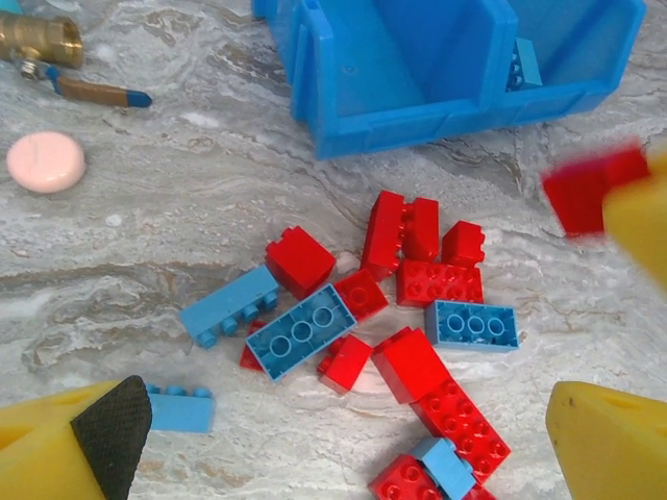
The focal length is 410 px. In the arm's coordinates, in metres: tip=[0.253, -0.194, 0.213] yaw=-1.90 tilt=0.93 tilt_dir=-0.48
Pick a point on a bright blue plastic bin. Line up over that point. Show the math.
Bright blue plastic bin: at (438, 109)
Going straight down, the gripper lands at: (284, 436)
Gap right in the picture ≈ 0.105 m
Gap up in the picture ≈ 0.243 m
Picture right, in the arm's axes = (cos(yaw), sin(yaw)) = (cos(-1.90), sin(-1.90)) = (-0.323, -0.946)
Picture up, in the arm's axes = (-sin(yaw), cos(yaw)) = (0.946, -0.323)
Move = gap right × picture right + gap up × picture up = 0.105 × (-0.323, -0.946) + 0.243 × (0.946, -0.323) = (0.196, -0.178) m
Target = tip + move = (0.253, -0.194) + (0.196, -0.178) = (0.449, -0.372) m
Length of the move = √(0.196² + (-0.178)²) = 0.265 m
Lined up to begin with (within 0.02 m)? 0.265 ≥ 0.02, so no
